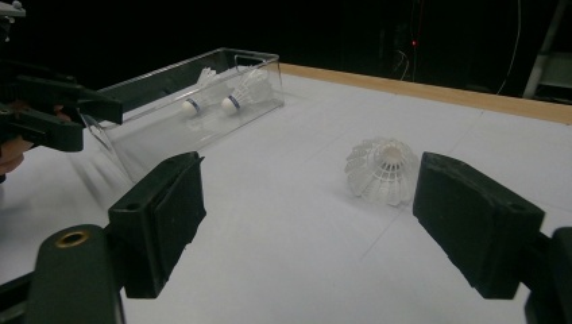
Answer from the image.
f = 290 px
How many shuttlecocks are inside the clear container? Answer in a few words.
Two shuttlecocks
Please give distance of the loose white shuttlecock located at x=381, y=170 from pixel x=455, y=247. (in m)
approx 0.193 m
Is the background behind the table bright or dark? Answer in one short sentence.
The background behind the table is very dark.
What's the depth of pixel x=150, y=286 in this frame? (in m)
It's 0.068 m away.
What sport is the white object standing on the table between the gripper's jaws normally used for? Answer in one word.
Badminton
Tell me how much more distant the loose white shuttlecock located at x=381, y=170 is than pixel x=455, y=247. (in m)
Roughly 0.188 m farther from the camera.
